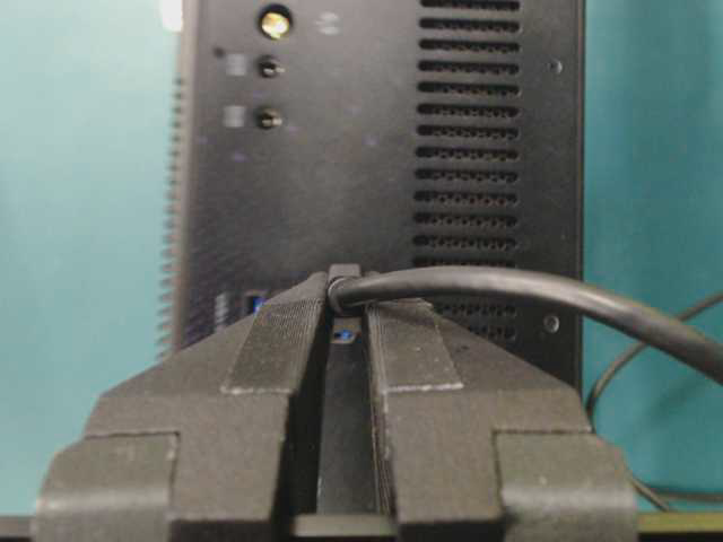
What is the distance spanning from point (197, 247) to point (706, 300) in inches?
10.46

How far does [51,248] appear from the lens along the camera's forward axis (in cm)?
37.3

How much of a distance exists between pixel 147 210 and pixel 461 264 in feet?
0.68

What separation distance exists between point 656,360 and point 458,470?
0.32m

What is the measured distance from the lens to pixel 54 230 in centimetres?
37.2

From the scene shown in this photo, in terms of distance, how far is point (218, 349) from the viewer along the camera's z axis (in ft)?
0.35

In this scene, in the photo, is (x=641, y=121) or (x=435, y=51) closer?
(x=435, y=51)

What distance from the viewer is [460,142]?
8.04 inches

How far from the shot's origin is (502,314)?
0.20 meters

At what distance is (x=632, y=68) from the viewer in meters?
0.37

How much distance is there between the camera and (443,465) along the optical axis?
0.08 meters

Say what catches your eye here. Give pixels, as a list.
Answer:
- USB (531, 282)

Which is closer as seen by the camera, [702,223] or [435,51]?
[435,51]

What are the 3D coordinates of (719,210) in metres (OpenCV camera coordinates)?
(0.178, -0.035, 0.362)

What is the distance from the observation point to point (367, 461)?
19.6 cm

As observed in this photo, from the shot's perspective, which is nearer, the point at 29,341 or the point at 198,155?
the point at 198,155

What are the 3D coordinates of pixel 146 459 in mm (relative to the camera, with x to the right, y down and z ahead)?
(-22, 19, 77)

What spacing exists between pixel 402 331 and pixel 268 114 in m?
0.10
